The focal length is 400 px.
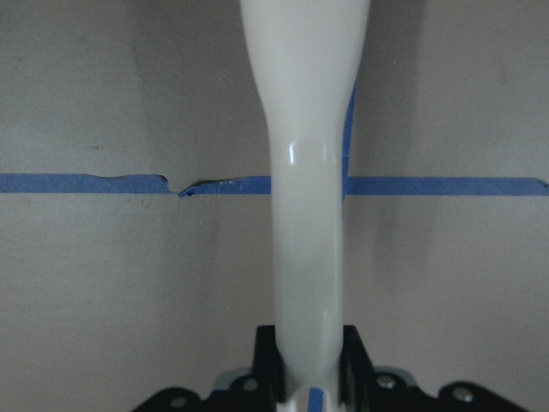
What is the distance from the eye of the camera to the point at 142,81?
176 mm

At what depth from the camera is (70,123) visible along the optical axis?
0.599ft

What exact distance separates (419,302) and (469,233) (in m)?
0.050

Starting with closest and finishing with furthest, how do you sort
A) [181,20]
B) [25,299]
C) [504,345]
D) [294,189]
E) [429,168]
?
[294,189] < [181,20] < [429,168] < [25,299] < [504,345]

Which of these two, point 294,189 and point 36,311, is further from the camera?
point 36,311

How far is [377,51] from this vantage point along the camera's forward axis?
17.3cm

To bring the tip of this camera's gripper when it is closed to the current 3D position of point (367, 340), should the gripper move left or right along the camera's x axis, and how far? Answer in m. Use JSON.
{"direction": "right", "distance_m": 0.044}

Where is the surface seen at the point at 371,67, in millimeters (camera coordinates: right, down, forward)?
(42, -62, 176)

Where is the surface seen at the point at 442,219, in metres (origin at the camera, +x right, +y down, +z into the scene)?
(0.088, 0.006, 0.209)

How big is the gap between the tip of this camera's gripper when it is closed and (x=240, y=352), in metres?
0.094

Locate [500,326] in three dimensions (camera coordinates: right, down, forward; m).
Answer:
(0.137, 0.072, 0.241)

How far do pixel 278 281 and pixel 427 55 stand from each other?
0.120 metres

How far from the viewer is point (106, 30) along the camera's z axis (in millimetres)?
167

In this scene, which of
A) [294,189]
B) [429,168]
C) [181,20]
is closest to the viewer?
[294,189]

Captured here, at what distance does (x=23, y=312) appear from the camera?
22.6 centimetres

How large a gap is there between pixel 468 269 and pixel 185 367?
17.8 centimetres

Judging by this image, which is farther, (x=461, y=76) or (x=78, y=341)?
(x=78, y=341)

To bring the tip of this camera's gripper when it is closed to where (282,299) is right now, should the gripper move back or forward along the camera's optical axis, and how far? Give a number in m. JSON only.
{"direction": "back", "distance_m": 0.025}

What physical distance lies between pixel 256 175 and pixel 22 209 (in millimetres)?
119

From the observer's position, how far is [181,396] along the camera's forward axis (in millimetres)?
106

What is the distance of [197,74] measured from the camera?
17.5 centimetres

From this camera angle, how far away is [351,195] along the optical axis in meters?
0.202

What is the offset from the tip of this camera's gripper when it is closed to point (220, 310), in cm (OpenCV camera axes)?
(-4.4, 0.1, 6.9)

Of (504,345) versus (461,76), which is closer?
(461,76)

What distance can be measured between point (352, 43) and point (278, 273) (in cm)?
7.9

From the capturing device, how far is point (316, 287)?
133 mm
